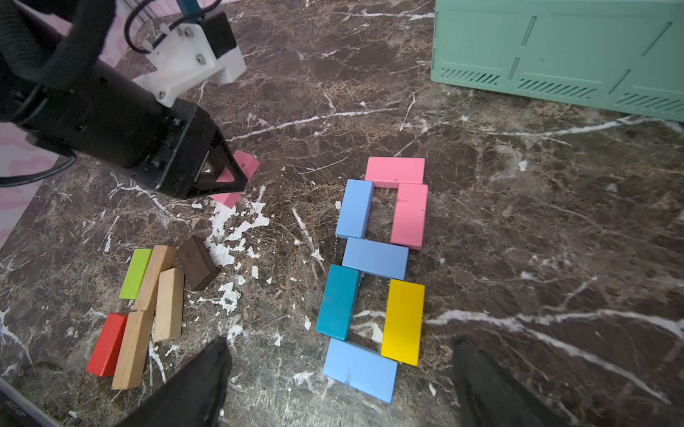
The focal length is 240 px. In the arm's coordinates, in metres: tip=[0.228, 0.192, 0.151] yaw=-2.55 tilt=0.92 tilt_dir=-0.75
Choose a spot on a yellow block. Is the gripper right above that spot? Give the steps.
Yellow block: pixel (402, 322)
Going straight down, the gripper lands at: (382, 340)
Gap right in the image: about 0.018 m
Gap up in the image: about 0.014 m
Image right, in the arm's axes = (cos(yaw), sin(yaw)) = (cos(-2.55), sin(-2.55)) = (-0.830, -0.558)
Image up, in the arm's axes = (-sin(yaw), cos(yaw)) = (0.558, -0.830)
Move = gap right * image right + gap up * image up = 0.018 * (-0.830, -0.558) + 0.014 * (0.558, -0.830) = (-0.007, -0.022) m
Target = tip + move = (0.228, 0.192) + (-0.007, -0.022) = (0.221, 0.170) m
Distance to move = sqrt((-0.007)^2 + (-0.022)^2) = 0.023 m
Lined up (within 0.02 m)? 0.023 >= 0.02, so no
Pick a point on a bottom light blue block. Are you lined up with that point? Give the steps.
Bottom light blue block: pixel (355, 365)
Going straight down, the gripper lands at: (382, 340)
Gap right in the image: about -0.024 m
Gap up in the image: about -0.018 m
Image right, in the arm's axes = (cos(yaw), sin(yaw)) = (cos(-2.55), sin(-2.55)) = (-0.830, -0.558)
Image up, in the arm's axes = (-sin(yaw), cos(yaw)) = (0.558, -0.830)
Move = gap right * image right + gap up * image up = -0.024 * (-0.830, -0.558) + (-0.018) * (0.558, -0.830) = (0.010, 0.028) m
Target = tip + move = (0.228, 0.192) + (0.010, 0.028) = (0.238, 0.220) m
Distance to move = sqrt(0.010^2 + 0.028^2) = 0.030 m
Lined up (within 0.02 m)? 0.030 >= 0.02, so no
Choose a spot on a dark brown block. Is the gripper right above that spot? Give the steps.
Dark brown block: pixel (200, 269)
Going straight down, the gripper lands at: (382, 340)
Gap right in the image: about -0.209 m
Gap up in the image: about 0.067 m
Image right, in the arm's axes = (cos(yaw), sin(yaw)) = (cos(-2.55), sin(-2.55)) = (-0.830, -0.558)
Image up, in the arm's axes = (-sin(yaw), cos(yaw)) = (0.558, -0.830)
Move = gap right * image right + gap up * image up = -0.209 * (-0.830, -0.558) + 0.067 * (0.558, -0.830) = (0.211, 0.061) m
Target = tip + move = (0.228, 0.192) + (0.211, 0.061) = (0.439, 0.253) m
Distance to move = sqrt(0.211^2 + 0.061^2) = 0.220 m
Lined up (within 0.02 m)? 0.220 >= 0.02, so no
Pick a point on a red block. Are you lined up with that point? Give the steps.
Red block: pixel (105, 353)
Going straight down, the gripper lands at: (382, 340)
Gap right in the image: about -0.325 m
Gap up in the image: about -0.019 m
Image right, in the arm's axes = (cos(yaw), sin(yaw)) = (cos(-2.55), sin(-2.55)) = (-0.830, -0.558)
Image up, in the arm's axes = (-sin(yaw), cos(yaw)) = (0.558, -0.830)
Move = gap right * image right + gap up * image up = -0.325 * (-0.830, -0.558) + (-0.019) * (0.558, -0.830) = (0.259, 0.197) m
Target = tip + move = (0.228, 0.192) + (0.259, 0.197) = (0.487, 0.389) m
Distance to move = sqrt(0.259^2 + 0.197^2) = 0.325 m
Lined up (within 0.02 m)? 0.325 >= 0.02, so no
